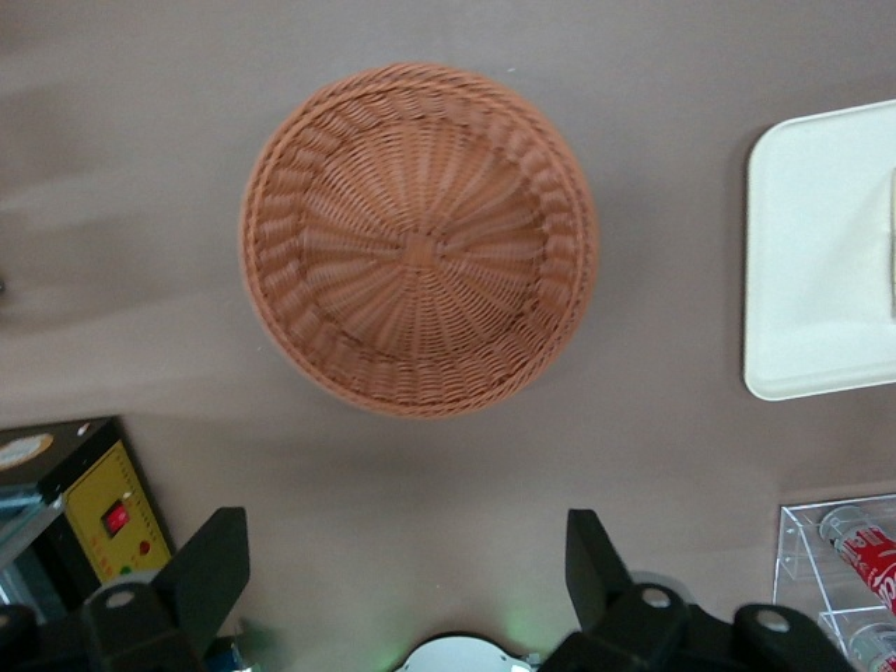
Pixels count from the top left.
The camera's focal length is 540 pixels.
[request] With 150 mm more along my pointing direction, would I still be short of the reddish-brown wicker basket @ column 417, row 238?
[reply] Yes
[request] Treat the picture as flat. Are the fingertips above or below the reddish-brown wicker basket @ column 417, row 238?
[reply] Below
